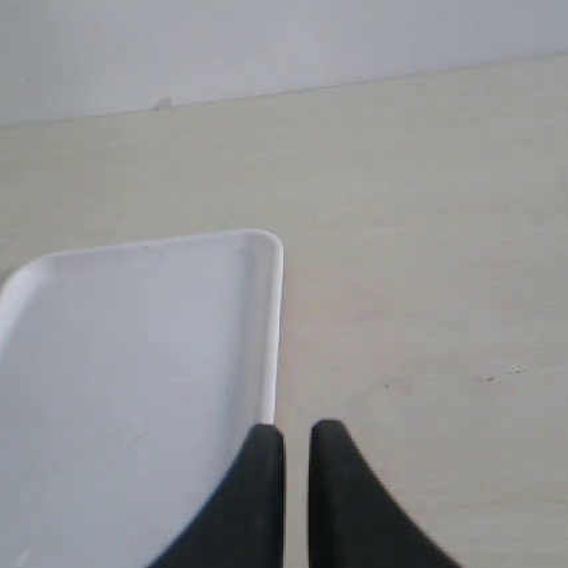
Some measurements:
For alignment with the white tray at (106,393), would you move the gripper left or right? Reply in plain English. My answer: left.
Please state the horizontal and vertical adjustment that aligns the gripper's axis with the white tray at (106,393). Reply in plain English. Move 106 millimeters left and 114 millimeters down.
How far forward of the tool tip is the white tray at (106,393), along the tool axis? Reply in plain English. Approximately 235 millimeters.
